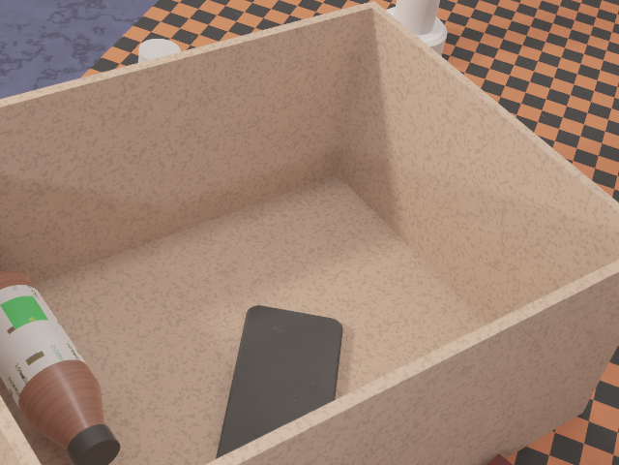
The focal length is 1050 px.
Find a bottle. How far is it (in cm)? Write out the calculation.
Location: (50, 375)
Endpoints: (12, 396), (77, 352)
Span in pixels = sqrt((77 - 12)^2 + (396 - 352)^2) = 78 px
Real span: about 4.8 cm
Depth = focal length * real span / span in pixels = 1050 * 4.8 / 78 = 64.6 cm
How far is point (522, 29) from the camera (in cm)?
113.9
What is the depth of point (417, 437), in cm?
59.6
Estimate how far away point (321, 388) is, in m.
0.726
